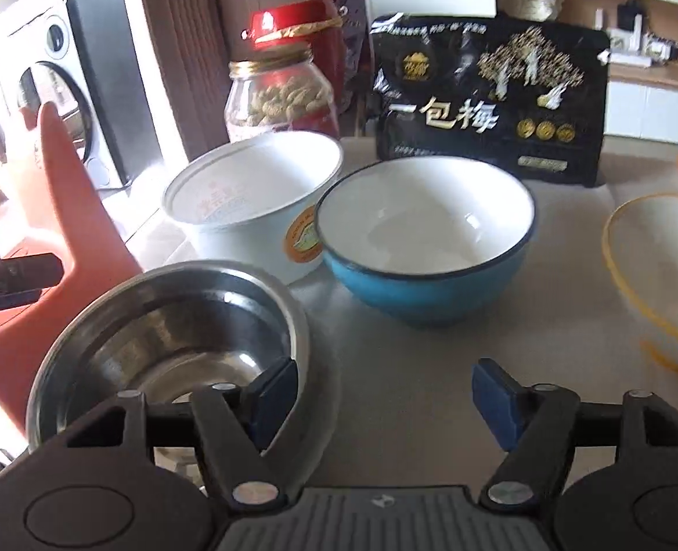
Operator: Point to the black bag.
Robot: [494, 103]
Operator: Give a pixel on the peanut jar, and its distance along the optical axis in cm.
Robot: [279, 98], 41.3cm
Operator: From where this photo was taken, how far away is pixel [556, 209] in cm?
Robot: 36.0cm
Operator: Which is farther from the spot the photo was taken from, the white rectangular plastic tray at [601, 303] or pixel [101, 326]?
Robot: not in view
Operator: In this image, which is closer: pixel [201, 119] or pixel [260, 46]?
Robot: pixel [260, 46]
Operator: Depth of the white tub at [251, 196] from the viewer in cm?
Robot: 39.6cm
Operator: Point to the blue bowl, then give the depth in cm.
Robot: [425, 243], 32.4cm
